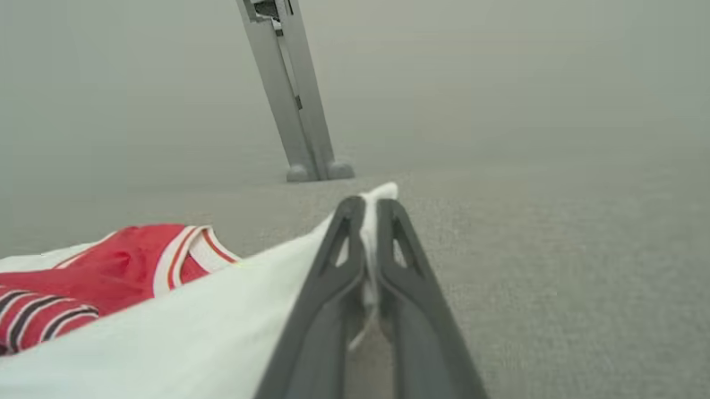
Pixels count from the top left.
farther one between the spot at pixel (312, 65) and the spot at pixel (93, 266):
The spot at pixel (312, 65).
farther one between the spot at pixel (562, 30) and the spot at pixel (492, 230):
The spot at pixel (562, 30).
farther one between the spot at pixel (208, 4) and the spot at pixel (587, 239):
The spot at pixel (208, 4).
